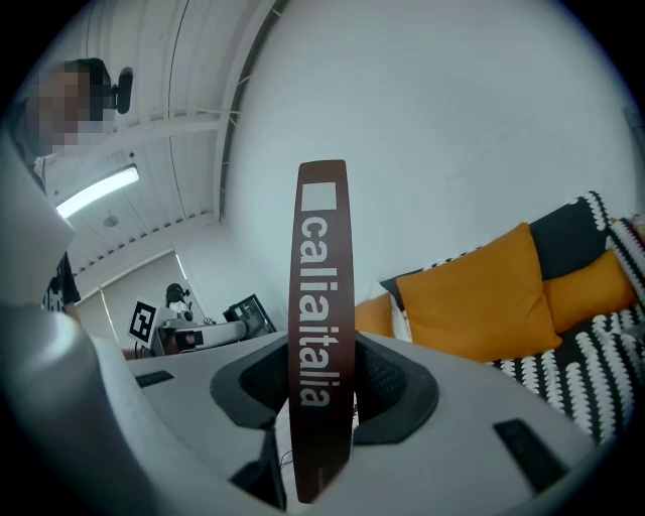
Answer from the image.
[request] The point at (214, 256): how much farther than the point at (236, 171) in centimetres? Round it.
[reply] 74 cm
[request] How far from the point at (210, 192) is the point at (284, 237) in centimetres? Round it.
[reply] 180 cm
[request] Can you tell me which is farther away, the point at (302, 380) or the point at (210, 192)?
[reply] The point at (210, 192)
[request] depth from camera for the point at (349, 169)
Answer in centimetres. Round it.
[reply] 71 cm
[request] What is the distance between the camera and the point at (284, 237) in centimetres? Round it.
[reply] 136 cm
